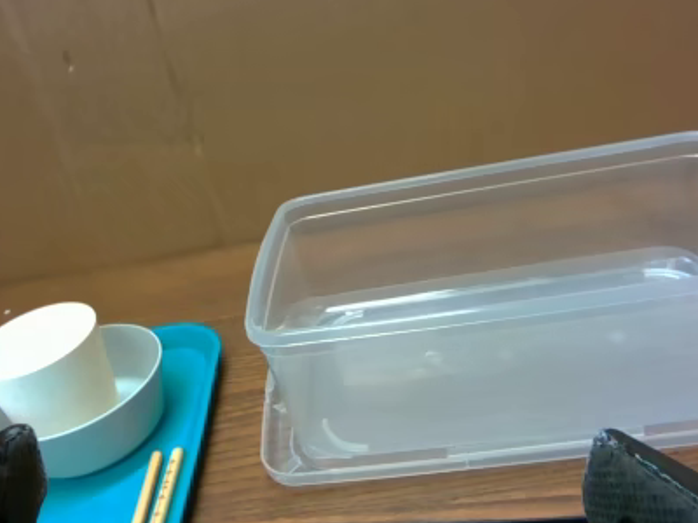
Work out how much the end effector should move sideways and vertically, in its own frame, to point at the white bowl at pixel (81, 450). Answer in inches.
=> Move 5.4 in left and 7.0 in down.
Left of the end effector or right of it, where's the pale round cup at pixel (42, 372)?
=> Looks like left.
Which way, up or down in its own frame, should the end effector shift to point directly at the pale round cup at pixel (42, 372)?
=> You'd move down.
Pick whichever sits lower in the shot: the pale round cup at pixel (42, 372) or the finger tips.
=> The finger tips are lower in the shot.
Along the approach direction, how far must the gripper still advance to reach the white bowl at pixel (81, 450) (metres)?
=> Around 0.183 m forward.
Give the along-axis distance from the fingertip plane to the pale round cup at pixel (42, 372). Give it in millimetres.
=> Approximately 187 mm.
